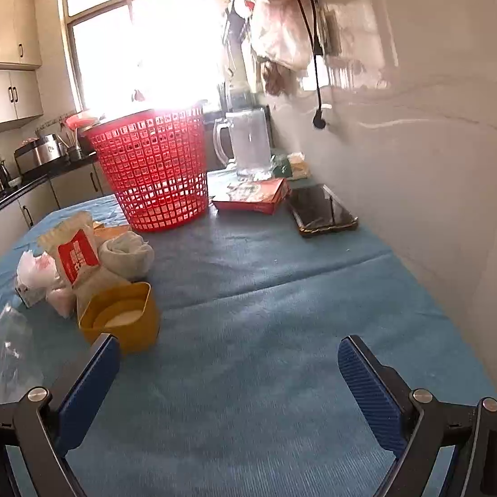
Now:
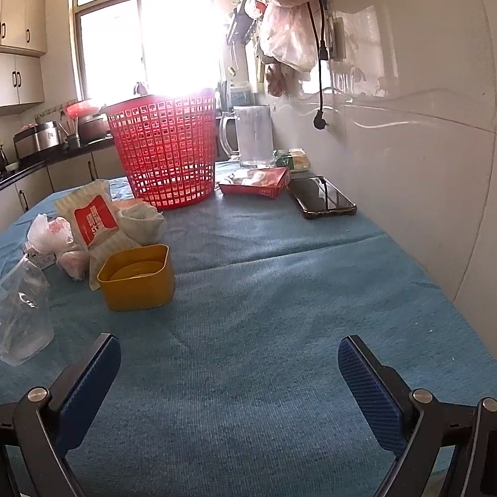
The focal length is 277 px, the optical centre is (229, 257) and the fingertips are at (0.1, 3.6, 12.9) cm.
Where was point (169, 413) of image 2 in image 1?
[146, 470]
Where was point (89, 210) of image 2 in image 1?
[72, 245]
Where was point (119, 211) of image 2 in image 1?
[104, 244]
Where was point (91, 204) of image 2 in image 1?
[73, 239]
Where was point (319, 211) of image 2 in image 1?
[317, 229]
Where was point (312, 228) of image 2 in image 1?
[309, 249]
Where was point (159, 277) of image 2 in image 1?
[139, 323]
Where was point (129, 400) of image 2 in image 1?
[109, 455]
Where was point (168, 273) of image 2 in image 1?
[149, 317]
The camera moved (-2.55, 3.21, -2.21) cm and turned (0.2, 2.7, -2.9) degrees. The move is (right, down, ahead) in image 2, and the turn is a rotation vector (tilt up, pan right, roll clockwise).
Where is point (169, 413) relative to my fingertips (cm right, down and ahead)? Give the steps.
Match in image 1: (146, 470)
Lens distortion: too large to triangulate
Depth by eye ~ 14.3 cm
Right of the camera ~ -3.6 cm
Down from the camera ~ 9.2 cm
Offset = (right, down, depth) - fingertips = (-3.6, 9.2, 14.3) - (0.1, 3.6, 12.9) = (-3.7, 5.6, 1.4) cm
Is that point where the fingertips would close? no
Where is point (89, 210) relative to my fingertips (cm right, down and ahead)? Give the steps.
Match in image 1: (72, 245)
Lens distortion: too large to triangulate
Depth by eye ~ 28.2 cm
Right of the camera ~ -15.8 cm
Down from the camera ~ -5.4 cm
Offset = (right, down, depth) - fingertips = (-15.8, -5.4, 28.2) - (0.1, 3.6, 12.9) = (-15.9, -9.0, 15.3) cm
Is that point where the fingertips would close? no
